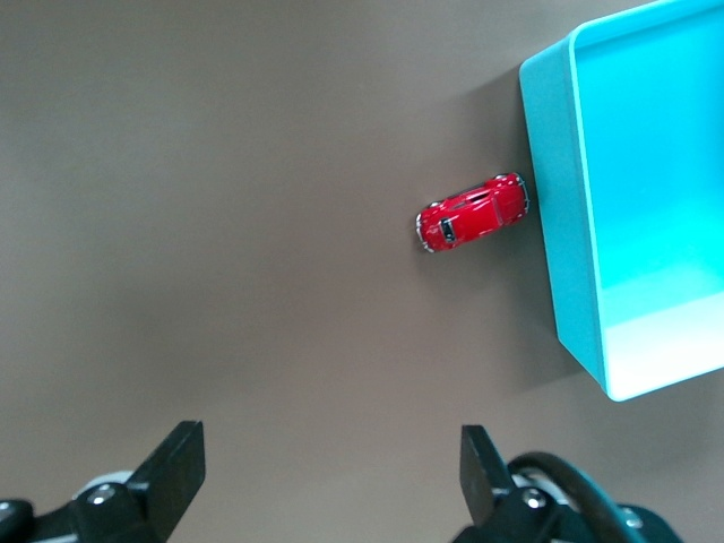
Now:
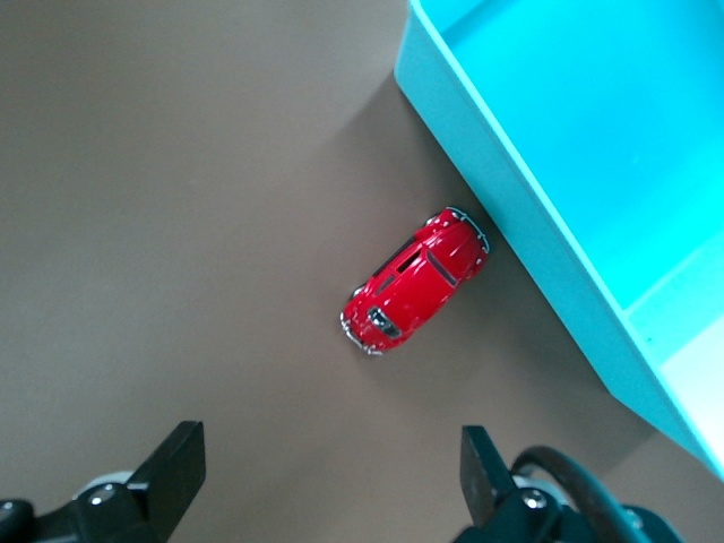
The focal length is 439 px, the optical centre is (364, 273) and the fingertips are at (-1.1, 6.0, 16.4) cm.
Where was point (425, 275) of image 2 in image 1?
[485, 210]
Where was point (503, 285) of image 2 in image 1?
[524, 239]
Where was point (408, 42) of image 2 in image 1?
[548, 52]
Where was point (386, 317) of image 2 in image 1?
[451, 227]
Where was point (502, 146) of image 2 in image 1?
[577, 147]
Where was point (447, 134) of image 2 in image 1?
[538, 123]
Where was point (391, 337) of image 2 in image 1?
[446, 242]
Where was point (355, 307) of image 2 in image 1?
[430, 213]
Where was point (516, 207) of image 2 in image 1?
[562, 192]
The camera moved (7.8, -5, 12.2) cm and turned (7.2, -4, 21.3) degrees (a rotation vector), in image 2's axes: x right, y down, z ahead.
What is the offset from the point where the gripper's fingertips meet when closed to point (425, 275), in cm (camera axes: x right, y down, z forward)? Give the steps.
Match in image 1: (485, 210)
Lens distortion: small
With the camera's turn undone = (485, 210) rotated by (-7.2, 4, -21.3) degrees = (494, 218)
Parallax in x = 494 - 425 = 69 px
Pixels from centre = 494 - 364 = 130 px
Depth = (focal length · move right - pixels from centre · move ahead) / parallax = (439 · 7.8 - 130 · 12.2) / 69 = (3424.2 - 1586) / 69 = 1838.2 / 69 = 26.6 cm
Right of the camera = (x - centre x) · depth / focal length = (425 - 364) · 26.6 / 439 = 3.7 cm
Down from the camera = (y - centre y) · depth / focal length = (275 - 273) · 26.6 / 439 = 0.1 cm
From the fingertips = (right, down, depth) - fingertips = (3.7, 0.1, 26.6) - (-1.1, 6.0, 16.4) = (4.8, -5.9, 10.2) cm
If I closed now, would that point be between the fingertips? no
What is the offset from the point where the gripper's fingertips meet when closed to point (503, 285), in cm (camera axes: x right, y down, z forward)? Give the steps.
Match in image 1: (524, 239)
Lens distortion: small
With the camera's turn undone = (524, 239) rotated by (-7.2, 4, -21.3) degrees = (543, 230)
Parallax in y = 230 - 285 = -55 px
Pixels from centre = 230 - 273 = -43 px
Depth = (focal length · move down - pixels from centre · move ahead) / parallax = (439 · (-5) - (-43) · 12.2) / (-55) = (-2195 - (-524.6)) / (-55) = -1670.4 / (-55) = 30.4 cm
Right of the camera = (x - centre x) · depth / focal length = (503 - 364) · 30.4 / 439 = 9.6 cm
Down from the camera = (y - centre y) · depth / focal length = (285 - 273) · 30.4 / 439 = 0.8 cm
From the fingertips = (right, down, depth) - fingertips = (9.6, 0.8, 30.4) - (-1.1, 6.0, 16.4) = (10.7, -5.2, 14.0) cm
If I closed now, would that point be between the fingertips? no
